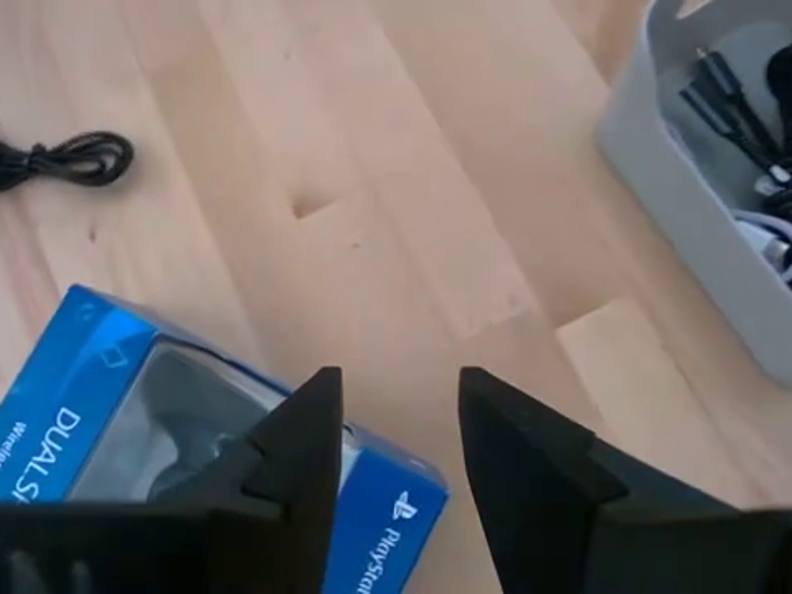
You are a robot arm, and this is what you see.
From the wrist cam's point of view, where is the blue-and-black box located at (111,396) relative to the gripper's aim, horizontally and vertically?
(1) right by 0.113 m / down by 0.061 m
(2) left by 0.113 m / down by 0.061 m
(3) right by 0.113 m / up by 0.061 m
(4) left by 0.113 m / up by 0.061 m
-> 2
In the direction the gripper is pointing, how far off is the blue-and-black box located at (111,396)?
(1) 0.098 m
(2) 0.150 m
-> 1
